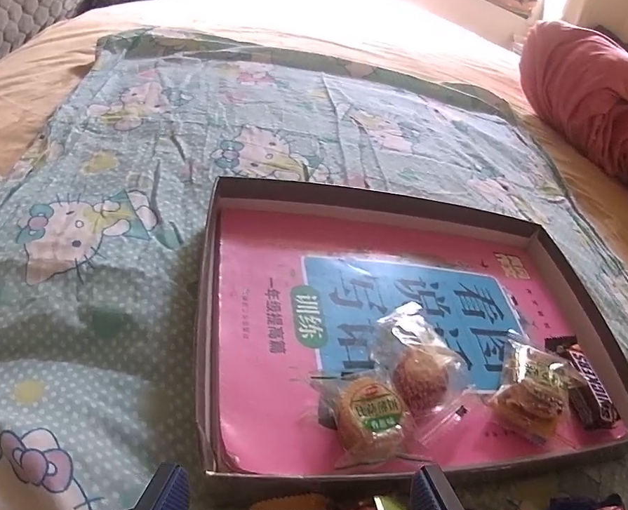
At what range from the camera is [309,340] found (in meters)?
0.248

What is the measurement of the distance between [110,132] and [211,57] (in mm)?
258

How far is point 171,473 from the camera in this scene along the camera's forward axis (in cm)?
9.7

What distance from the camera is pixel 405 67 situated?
2.483 ft

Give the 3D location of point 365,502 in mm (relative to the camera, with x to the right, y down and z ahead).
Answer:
(23, 102, 158)

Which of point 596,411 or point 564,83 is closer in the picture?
point 596,411

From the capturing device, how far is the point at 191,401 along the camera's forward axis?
0.211 metres

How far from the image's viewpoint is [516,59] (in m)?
1.356

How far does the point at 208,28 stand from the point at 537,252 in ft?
2.216

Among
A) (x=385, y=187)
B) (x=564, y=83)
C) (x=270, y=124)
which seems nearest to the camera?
(x=385, y=187)

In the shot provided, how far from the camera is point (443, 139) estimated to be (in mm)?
541

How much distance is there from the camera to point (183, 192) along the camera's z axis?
34.1cm

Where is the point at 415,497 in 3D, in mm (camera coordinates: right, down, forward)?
(28, 63, 100)

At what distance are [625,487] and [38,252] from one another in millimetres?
433

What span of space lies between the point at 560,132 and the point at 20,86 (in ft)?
3.067

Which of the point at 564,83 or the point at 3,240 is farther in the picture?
the point at 564,83

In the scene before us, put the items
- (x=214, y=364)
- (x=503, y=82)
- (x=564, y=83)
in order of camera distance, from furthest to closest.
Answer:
(x=503, y=82), (x=564, y=83), (x=214, y=364)

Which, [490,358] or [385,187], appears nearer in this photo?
[490,358]

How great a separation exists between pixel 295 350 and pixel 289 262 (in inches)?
2.98

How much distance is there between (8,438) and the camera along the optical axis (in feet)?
0.480

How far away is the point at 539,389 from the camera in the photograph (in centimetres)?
22.3

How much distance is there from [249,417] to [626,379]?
0.907 feet

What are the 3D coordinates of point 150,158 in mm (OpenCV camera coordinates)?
(-144, -93, 368)
